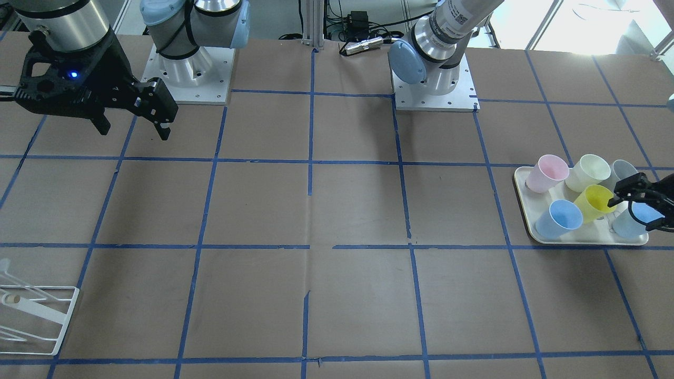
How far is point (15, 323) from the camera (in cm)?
73.9
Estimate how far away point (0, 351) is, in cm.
71.1
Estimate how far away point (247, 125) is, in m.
1.02
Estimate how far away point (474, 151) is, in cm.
102.0
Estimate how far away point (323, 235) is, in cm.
86.6
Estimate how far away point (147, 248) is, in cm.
83.4
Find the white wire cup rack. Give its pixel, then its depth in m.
(13, 301), 0.599 m
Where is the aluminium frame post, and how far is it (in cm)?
(313, 36), 116.0 cm
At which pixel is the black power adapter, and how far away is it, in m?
(359, 18), 2.284 m
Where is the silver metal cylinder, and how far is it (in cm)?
(354, 48), 116.9 cm
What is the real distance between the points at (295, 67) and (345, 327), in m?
0.79
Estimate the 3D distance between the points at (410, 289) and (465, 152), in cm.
42.4
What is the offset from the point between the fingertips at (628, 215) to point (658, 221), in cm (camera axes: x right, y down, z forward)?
4.2, 1.1, -2.8
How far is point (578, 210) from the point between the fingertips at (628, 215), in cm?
9.3
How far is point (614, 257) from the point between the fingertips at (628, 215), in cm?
13.7
